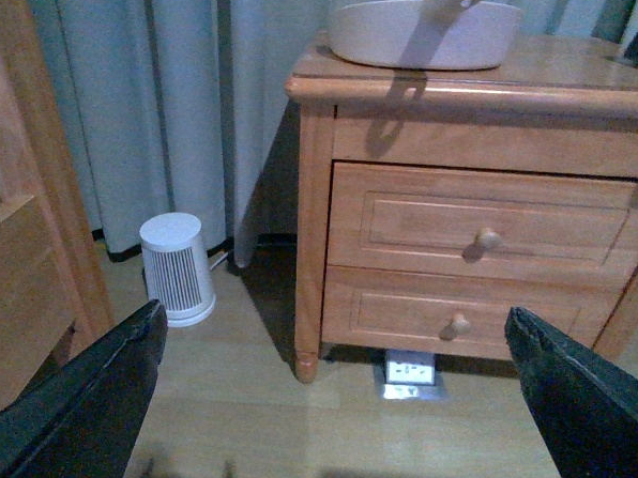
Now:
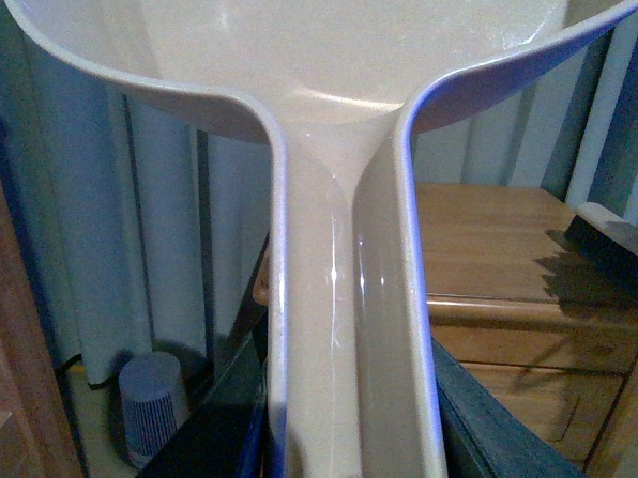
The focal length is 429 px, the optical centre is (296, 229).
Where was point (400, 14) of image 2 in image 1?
out of view
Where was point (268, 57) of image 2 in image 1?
out of view
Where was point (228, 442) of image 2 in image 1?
on the gripper
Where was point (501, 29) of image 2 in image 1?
out of view
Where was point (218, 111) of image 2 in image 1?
moved
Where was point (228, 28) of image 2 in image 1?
out of view
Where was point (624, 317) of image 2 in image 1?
out of view
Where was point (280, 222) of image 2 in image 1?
moved
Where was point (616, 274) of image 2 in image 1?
out of view
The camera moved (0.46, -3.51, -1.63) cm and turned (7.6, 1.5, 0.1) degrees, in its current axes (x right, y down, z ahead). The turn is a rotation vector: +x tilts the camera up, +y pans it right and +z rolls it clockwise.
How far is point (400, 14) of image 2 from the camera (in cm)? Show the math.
In image 1: out of view, so can't triangulate
Depth ≈ 16.9 cm
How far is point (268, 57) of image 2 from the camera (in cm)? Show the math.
In image 1: out of view, so can't triangulate
Depth ≈ 17.5 cm
